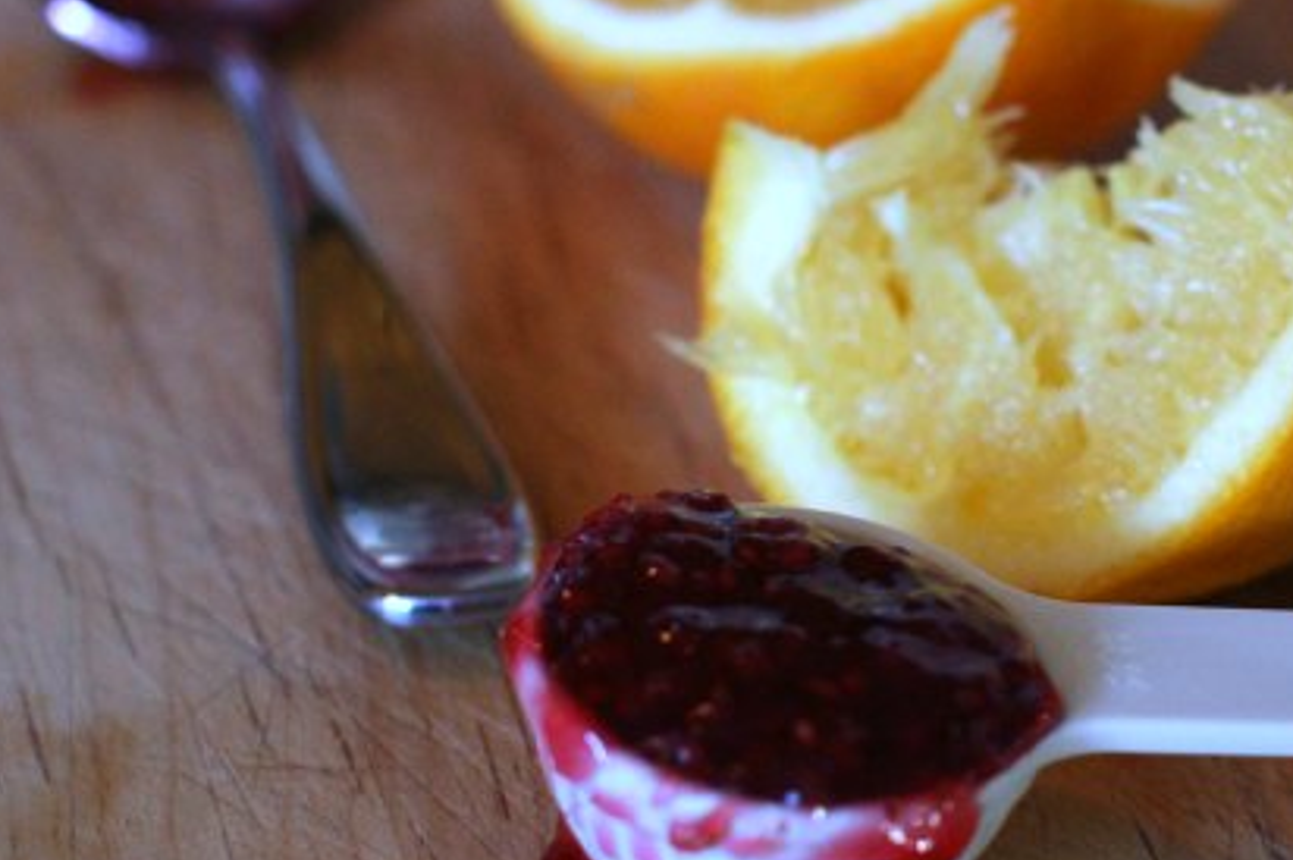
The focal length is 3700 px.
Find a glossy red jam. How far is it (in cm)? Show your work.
Pixel: (779, 657)
Opposite edges: (535, 594), (1056, 720)
Span in pixels = √((1056 − 535)² + (720 − 594)²) = 536 px
True span ≈ 4.1 cm
Distance from the camera = focal length × true span ÷ span in pixels = 3700 × 4.1 ÷ 536 = 28.3 cm
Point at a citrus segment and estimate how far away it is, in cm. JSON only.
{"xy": [1096, 324], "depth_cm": 33.0}
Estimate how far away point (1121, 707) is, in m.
0.29
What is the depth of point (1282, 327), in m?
0.32
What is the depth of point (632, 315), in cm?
37.0
